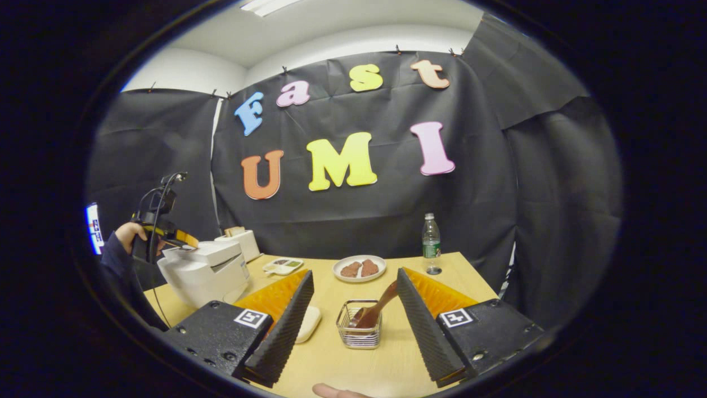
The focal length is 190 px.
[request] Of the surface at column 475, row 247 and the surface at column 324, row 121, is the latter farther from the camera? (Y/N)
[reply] Y
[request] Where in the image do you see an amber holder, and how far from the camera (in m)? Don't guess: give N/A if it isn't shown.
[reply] N/A
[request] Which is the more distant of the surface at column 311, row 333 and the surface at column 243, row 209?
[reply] the surface at column 243, row 209
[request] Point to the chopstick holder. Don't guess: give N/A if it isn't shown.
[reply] column 359, row 331
